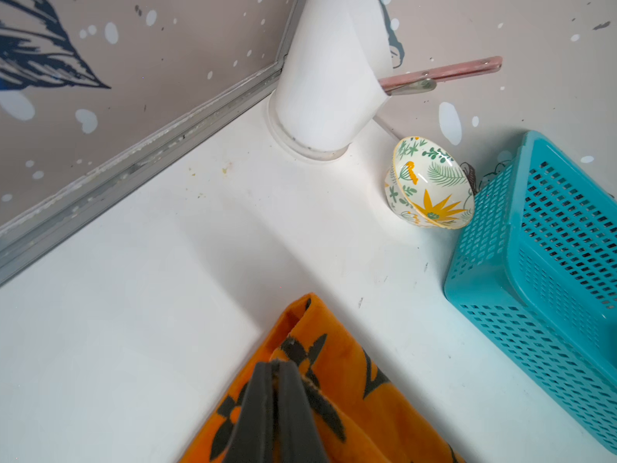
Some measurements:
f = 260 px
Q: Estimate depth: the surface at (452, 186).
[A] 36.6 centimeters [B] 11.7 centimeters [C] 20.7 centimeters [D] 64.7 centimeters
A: A
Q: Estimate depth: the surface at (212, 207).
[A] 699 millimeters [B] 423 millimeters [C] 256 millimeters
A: C
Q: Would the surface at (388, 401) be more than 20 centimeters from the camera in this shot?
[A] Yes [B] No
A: A
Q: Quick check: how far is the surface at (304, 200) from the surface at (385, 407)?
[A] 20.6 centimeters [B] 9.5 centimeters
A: A
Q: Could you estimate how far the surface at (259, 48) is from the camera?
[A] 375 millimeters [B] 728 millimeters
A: A
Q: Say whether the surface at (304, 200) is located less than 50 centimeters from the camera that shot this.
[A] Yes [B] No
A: A
